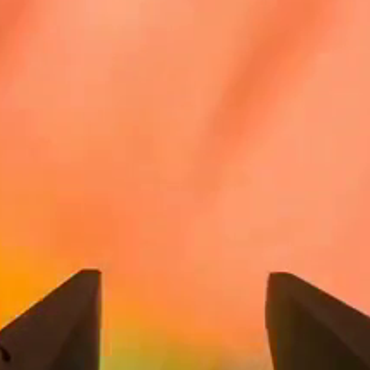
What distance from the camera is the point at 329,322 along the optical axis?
0.08 meters

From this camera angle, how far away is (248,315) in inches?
9.35

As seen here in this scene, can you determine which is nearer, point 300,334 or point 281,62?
point 300,334

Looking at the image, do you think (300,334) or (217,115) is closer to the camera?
(300,334)

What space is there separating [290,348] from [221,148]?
140 mm

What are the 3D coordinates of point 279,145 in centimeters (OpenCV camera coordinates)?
(3.9, -1.6, 23.4)

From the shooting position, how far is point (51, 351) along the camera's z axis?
6.8 cm

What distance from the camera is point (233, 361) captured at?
237 millimetres

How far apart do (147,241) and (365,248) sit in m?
0.10

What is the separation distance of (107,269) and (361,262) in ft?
0.37

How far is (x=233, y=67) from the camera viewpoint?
8.87 inches

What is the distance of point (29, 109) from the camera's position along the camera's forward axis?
204mm

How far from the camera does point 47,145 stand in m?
0.21

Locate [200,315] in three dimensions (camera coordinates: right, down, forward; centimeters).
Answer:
(0.6, 5.4, 23.1)

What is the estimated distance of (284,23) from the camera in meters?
0.23

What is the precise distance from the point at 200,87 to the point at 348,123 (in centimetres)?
6.8

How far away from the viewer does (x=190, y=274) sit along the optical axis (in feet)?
0.75

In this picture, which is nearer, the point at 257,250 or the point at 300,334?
the point at 300,334

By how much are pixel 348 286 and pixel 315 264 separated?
0.02 metres

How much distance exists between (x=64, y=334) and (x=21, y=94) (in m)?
0.15

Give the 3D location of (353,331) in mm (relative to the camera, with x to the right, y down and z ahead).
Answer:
(24, 21, 80)
